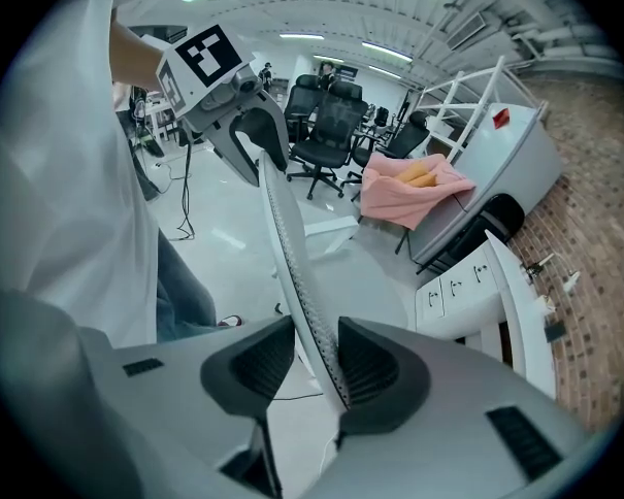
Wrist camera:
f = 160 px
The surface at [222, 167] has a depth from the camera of 1.7m.
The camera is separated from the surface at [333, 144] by 1.5m.
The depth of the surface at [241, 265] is 1.0m.
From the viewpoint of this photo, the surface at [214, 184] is 1.5m away.
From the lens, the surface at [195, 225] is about 1.1m away.
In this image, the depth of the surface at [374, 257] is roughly 1.3m.
